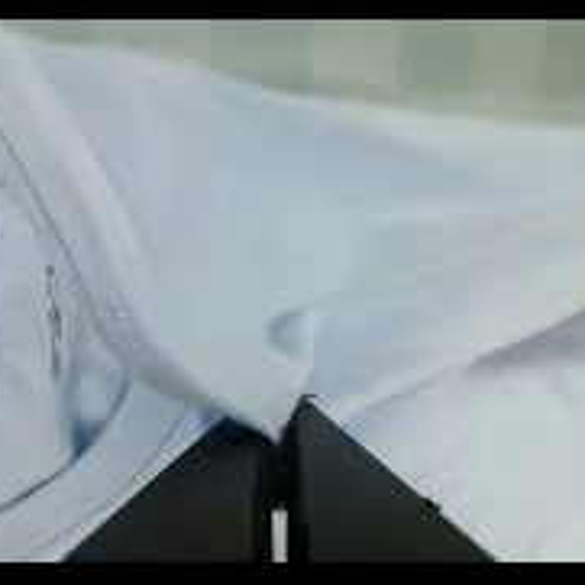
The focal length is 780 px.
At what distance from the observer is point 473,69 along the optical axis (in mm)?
308

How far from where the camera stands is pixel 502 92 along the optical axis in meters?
0.319

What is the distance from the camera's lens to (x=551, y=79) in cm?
33.3

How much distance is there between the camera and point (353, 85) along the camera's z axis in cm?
28.0

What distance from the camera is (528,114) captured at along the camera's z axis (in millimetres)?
329

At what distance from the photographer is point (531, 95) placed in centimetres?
32.7

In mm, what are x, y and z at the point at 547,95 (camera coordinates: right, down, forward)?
(109, -84, 332)

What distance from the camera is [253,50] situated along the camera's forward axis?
0.844 feet

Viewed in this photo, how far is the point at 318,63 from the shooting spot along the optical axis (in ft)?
0.887

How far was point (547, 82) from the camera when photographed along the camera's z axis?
0.331m

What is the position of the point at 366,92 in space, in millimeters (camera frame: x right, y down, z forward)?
(27, -73, 284)
